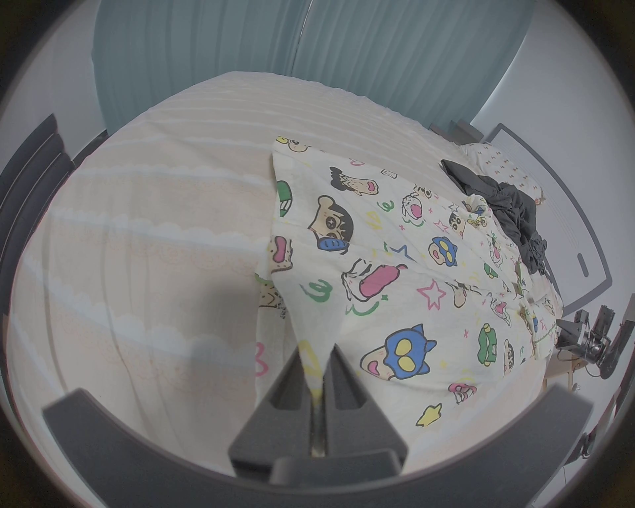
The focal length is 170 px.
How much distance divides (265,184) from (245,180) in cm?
2.1

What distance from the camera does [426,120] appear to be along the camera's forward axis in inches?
45.69

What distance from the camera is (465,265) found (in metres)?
0.18

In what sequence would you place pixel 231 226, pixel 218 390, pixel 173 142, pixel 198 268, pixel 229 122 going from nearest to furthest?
1. pixel 218 390
2. pixel 198 268
3. pixel 231 226
4. pixel 173 142
5. pixel 229 122

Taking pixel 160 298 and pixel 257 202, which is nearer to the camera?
pixel 160 298

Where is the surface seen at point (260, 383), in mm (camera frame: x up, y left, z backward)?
(-74, 32, -81)

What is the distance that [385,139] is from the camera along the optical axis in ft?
1.19

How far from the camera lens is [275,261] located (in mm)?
102

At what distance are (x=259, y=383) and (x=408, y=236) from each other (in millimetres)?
186

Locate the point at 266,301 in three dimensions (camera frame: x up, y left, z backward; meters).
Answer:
(-0.030, 0.032, -0.106)

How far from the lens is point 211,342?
3.31 inches

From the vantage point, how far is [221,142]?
0.19m

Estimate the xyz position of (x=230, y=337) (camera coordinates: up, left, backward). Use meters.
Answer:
(-0.049, 0.051, -0.090)

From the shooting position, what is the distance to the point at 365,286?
106 millimetres

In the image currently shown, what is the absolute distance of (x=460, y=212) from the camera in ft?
0.82

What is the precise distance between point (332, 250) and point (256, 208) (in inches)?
3.24

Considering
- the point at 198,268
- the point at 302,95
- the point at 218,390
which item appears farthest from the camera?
the point at 302,95

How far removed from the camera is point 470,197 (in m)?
0.30

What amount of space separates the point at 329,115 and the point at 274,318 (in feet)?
1.52

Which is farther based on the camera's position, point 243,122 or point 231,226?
point 243,122

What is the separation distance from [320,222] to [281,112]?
31.6 centimetres

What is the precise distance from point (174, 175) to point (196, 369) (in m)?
0.18

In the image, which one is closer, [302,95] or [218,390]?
[218,390]
